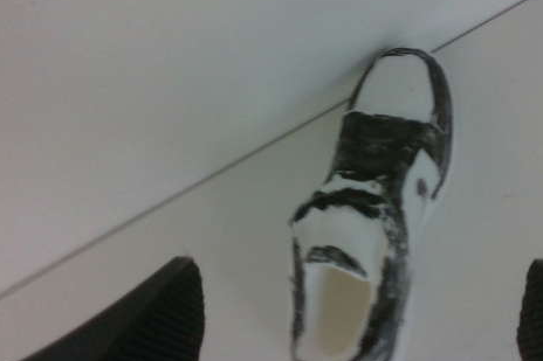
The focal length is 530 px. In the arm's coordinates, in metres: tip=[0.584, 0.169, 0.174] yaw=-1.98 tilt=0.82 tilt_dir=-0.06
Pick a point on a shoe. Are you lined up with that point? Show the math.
Shoe: at (369, 214)
Where the gripper would land if it went straight down: (455, 341)
Gap right in the image: about -0.019 m
Gap up in the image: about 0.042 m
Image right, in the arm's axes = (cos(yaw), sin(yaw)) = (cos(-1.98), sin(-1.98)) = (-0.398, -0.917)
Image up, in the arm's axes = (-sin(yaw), cos(yaw)) = (0.917, -0.398)
Move = gap right * image right + gap up * image up = -0.019 * (-0.398, -0.917) + 0.042 * (0.917, -0.398) = (0.046, 0.001) m
Goal = tip + move = (0.584, 0.169) + (0.046, 0.001) = (0.630, 0.170) m
Distance to move = sqrt(0.046^2 + 0.001^2) = 0.046 m
Lined up (within 0.02 m)? 0.046 >= 0.02, so no
